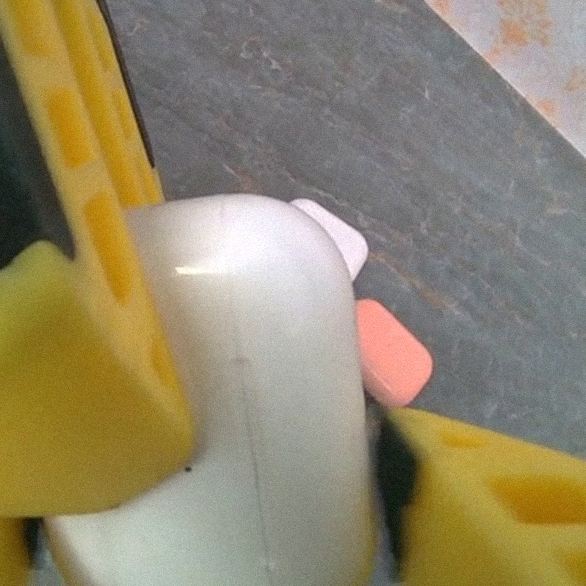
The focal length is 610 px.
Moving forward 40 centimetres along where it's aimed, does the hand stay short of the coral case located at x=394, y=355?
No
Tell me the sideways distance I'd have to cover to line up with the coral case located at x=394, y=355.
Right by 10.1 centimetres
